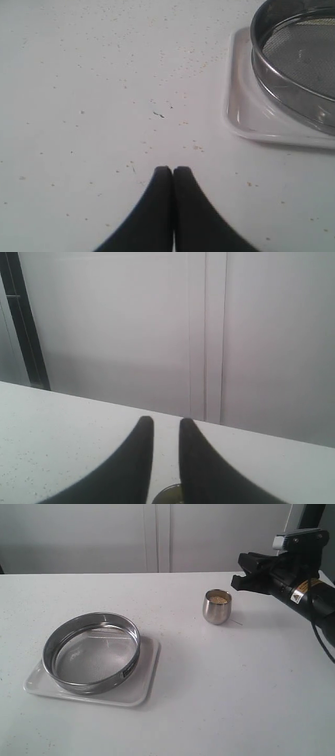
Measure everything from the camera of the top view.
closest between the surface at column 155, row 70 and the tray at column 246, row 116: the tray at column 246, row 116
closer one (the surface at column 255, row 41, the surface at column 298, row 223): the surface at column 298, row 223
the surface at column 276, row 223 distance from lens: 24.4 centimeters
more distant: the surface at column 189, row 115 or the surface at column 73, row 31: the surface at column 73, row 31
